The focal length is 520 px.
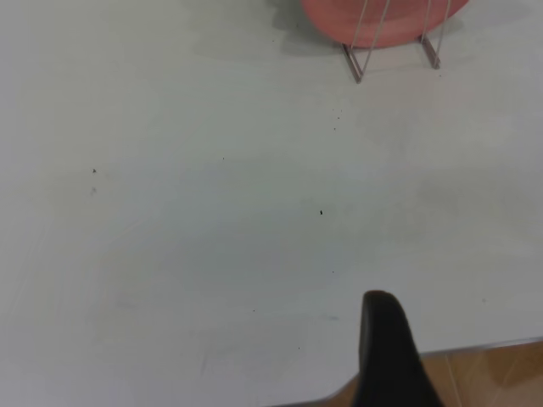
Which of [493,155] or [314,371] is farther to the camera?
[493,155]

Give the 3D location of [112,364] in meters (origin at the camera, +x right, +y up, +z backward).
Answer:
(-0.129, -0.121, -0.410)

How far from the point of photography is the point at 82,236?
459mm

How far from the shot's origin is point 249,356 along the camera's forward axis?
412 mm

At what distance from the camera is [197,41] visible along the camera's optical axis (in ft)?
1.848

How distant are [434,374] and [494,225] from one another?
0.145m

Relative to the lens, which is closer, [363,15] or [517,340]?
[517,340]

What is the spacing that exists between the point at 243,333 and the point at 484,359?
0.629 ft

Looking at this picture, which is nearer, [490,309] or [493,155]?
[490,309]

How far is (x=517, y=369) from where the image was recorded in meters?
0.412

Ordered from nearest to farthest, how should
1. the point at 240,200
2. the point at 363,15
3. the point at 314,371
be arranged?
the point at 314,371 < the point at 240,200 < the point at 363,15

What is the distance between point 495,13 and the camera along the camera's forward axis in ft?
1.912

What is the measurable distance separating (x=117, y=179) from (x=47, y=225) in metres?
0.072

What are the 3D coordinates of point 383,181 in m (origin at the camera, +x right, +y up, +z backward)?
(0.099, 0.027, -0.485)

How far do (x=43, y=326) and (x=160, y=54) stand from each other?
0.297m

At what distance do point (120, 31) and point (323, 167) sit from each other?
0.898 feet

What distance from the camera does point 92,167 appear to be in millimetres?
491

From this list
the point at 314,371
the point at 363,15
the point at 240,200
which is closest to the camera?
the point at 314,371

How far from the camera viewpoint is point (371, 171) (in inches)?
19.26

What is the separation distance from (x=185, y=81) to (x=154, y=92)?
3.3 cm

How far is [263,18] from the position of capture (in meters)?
0.579

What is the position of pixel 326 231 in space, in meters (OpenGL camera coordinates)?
(0.044, -0.019, -0.461)

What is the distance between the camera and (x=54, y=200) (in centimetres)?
47.5
